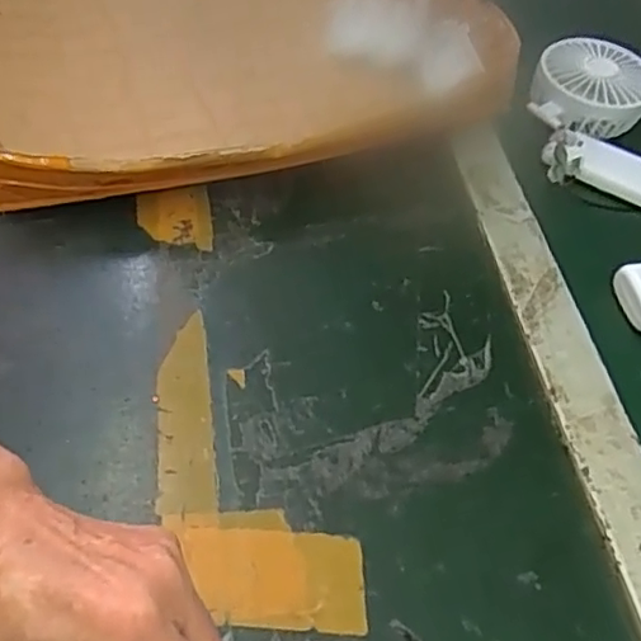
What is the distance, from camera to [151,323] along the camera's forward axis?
0.43 meters

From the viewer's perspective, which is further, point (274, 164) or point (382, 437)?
point (274, 164)

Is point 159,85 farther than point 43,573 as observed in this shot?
Yes

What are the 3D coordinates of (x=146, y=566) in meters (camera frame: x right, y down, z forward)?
(-0.064, 0.089, 0.264)

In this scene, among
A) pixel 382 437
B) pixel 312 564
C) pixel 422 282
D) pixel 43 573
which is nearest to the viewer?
pixel 43 573

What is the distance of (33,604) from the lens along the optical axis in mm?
248

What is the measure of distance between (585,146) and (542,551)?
315 mm

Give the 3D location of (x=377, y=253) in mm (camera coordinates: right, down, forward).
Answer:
(37, -47, 489)

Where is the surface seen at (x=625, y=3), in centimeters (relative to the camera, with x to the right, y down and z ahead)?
(74.0, -78.1, 177.7)

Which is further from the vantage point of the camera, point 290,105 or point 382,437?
point 290,105

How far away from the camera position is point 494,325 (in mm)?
468

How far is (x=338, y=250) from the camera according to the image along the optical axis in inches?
19.19

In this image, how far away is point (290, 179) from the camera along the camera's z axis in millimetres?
513

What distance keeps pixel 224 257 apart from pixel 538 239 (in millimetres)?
218

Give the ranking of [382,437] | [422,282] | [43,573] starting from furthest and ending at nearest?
1. [422,282]
2. [382,437]
3. [43,573]

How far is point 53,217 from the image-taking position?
467 millimetres

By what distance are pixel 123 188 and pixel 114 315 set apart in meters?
0.09

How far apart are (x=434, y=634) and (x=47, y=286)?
29.0cm

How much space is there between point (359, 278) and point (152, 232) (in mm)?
141

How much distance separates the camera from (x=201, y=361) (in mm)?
426

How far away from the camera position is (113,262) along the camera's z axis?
454mm

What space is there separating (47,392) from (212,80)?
0.29 meters

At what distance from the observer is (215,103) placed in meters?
0.54
